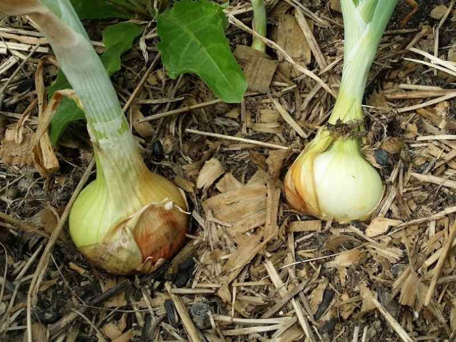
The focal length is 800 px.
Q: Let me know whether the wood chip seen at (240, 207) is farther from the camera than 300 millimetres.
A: yes
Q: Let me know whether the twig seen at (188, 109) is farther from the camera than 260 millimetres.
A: yes
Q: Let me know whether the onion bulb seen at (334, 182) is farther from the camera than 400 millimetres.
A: yes
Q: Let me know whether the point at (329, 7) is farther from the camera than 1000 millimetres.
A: no
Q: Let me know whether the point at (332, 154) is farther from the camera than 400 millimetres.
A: yes
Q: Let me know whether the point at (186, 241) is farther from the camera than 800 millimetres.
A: no
